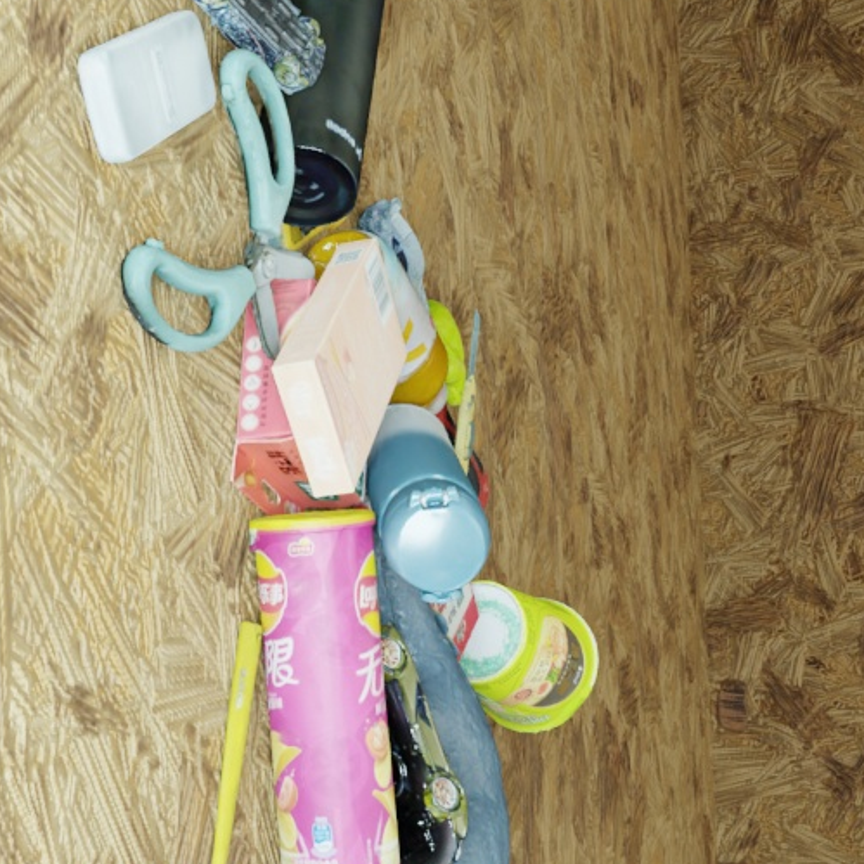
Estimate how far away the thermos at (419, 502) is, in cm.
97.4
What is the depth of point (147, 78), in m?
0.799
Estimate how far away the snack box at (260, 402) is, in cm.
94.7
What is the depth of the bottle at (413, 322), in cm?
107.1
